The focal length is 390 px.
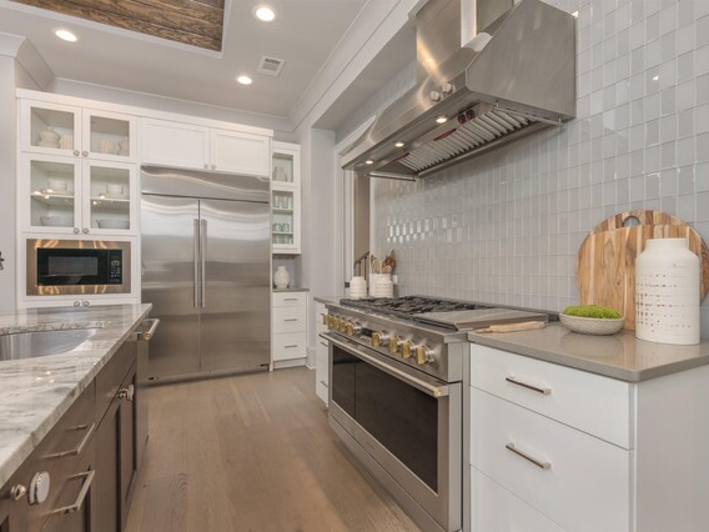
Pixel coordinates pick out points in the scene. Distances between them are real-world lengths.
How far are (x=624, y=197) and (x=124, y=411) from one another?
7.09 ft

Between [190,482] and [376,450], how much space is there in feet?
3.25

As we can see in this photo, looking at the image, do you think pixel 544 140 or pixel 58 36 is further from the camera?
pixel 58 36

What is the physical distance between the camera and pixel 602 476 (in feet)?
3.19

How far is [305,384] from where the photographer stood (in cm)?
364

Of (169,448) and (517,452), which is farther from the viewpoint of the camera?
(169,448)

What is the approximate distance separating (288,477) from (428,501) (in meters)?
0.85

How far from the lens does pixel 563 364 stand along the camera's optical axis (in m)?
1.07

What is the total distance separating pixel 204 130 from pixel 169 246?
1.21 metres

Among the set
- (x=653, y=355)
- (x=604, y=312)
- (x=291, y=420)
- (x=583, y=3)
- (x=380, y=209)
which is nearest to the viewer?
(x=653, y=355)

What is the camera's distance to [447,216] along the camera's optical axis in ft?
8.25

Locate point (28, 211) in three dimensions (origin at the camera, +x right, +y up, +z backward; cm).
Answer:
(-270, 45, -319)

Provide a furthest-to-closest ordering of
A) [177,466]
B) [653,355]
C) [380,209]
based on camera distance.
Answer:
[380,209] → [177,466] → [653,355]

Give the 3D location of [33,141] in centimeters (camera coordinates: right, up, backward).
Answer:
(-274, 106, -329)

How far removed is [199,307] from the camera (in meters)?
3.74

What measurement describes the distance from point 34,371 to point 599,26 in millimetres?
2230

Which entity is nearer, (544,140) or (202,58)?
(544,140)

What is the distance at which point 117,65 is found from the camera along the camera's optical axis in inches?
139

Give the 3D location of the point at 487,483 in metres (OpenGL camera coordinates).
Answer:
(0.46, -0.76, -1.35)

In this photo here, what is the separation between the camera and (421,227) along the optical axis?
9.16 ft

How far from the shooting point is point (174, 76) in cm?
374

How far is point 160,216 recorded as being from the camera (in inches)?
141

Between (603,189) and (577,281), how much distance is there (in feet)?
1.29
